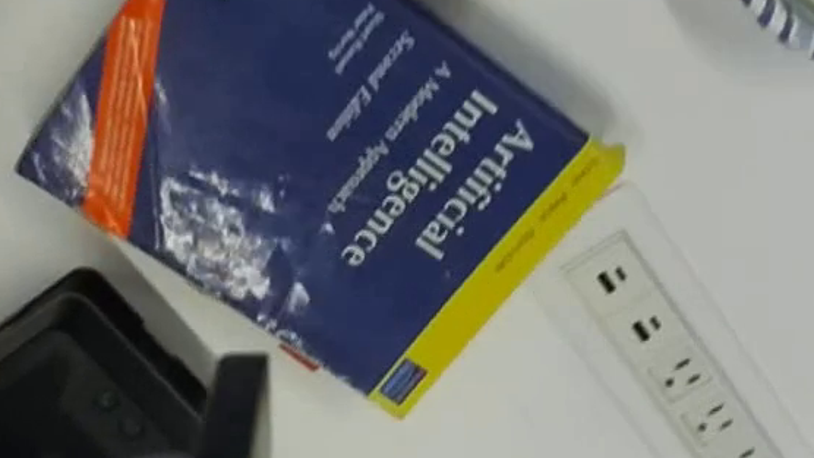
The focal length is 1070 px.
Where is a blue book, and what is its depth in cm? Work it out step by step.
Location: (302, 141)
Endpoints: (161, 37), (508, 297)
Span in the image = √((508 - 161)² + (297 - 37)²) = 434 px
Physical span ≈ 21.8 cm
Distance from the camera = focal length × physical span / span in the image = 1070 × 21.8 / 434 = 53.7 cm
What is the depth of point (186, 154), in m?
0.528
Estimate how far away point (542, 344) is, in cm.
62.2
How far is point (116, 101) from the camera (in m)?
0.518
